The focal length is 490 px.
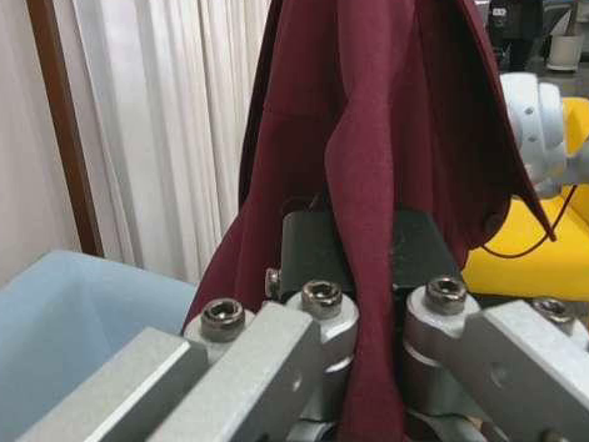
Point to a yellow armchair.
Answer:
(564,241)

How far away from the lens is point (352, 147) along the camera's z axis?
155mm

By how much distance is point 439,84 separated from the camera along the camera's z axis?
20.4 cm

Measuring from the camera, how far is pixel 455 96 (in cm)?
20.8

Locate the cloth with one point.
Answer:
(390, 91)

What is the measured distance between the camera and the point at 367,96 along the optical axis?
0.513 ft
